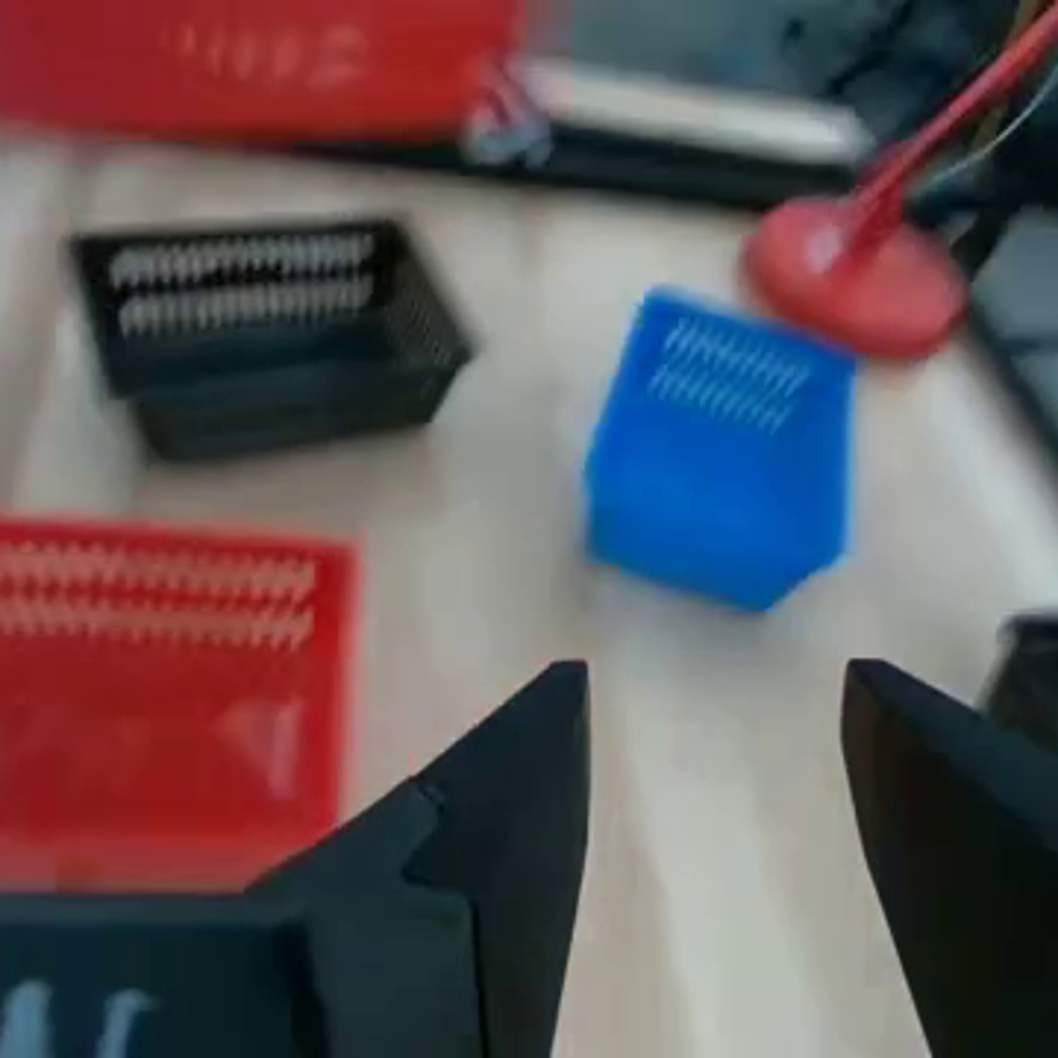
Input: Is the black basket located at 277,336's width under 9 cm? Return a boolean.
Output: False
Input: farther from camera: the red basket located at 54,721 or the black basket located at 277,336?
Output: black basket
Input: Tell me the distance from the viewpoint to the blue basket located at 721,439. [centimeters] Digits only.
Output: 51.4
